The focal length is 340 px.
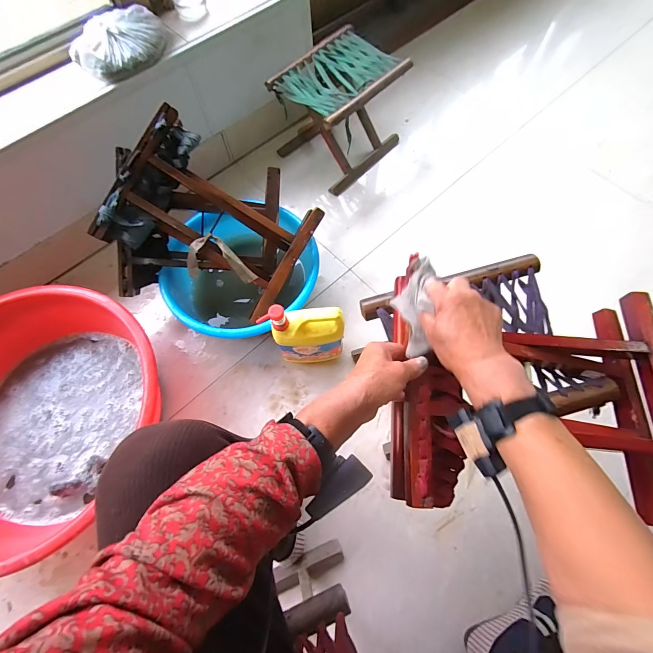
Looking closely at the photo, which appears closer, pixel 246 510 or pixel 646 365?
pixel 246 510

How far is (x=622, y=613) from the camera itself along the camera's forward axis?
0.212 meters

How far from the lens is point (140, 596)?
226 millimetres

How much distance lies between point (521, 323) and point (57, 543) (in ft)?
2.855

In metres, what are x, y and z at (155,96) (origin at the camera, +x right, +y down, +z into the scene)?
(-0.407, -0.546, 0.798)

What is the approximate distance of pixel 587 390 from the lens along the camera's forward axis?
503 mm

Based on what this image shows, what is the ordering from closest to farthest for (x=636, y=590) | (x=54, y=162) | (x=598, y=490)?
(x=636, y=590) < (x=598, y=490) < (x=54, y=162)

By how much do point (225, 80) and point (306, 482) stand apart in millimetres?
1050

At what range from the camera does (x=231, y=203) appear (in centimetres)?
74.5

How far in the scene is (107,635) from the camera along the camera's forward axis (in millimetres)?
196

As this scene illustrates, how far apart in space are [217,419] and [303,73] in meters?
0.944

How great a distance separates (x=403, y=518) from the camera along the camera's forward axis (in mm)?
729

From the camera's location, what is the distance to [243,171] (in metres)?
1.111

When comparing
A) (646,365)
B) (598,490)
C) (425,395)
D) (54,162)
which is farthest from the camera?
(54,162)

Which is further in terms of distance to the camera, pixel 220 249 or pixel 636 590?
pixel 220 249

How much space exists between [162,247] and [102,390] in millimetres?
380

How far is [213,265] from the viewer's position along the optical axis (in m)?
0.825

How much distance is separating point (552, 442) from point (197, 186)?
29.59 inches

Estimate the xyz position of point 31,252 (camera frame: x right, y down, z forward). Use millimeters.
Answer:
(-796, -200, 908)

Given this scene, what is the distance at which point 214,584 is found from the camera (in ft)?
0.865

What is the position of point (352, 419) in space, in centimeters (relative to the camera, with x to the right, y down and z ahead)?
(2.7, 9.9, 36.2)

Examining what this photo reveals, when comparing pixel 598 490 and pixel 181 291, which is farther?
pixel 181 291

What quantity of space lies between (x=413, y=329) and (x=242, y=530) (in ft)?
0.963
